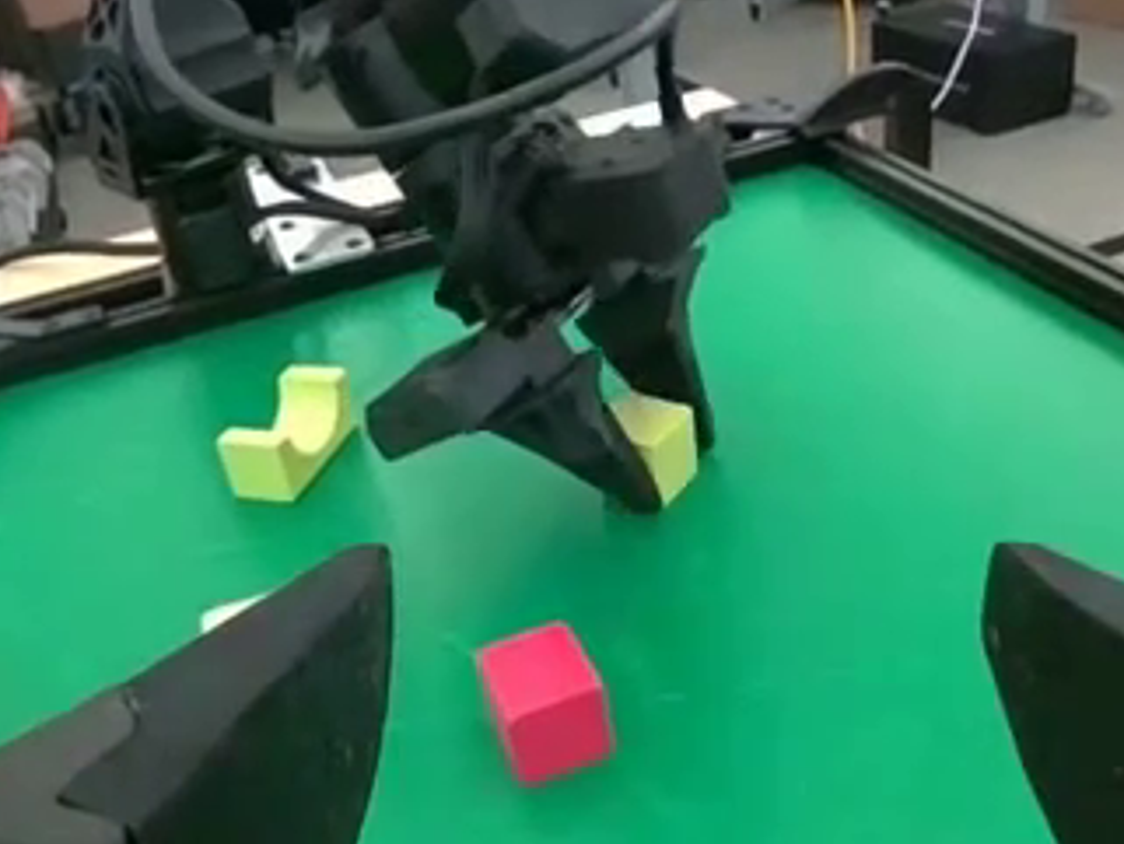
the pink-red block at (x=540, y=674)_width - 3.1 cm
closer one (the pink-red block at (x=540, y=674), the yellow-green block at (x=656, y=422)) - the pink-red block
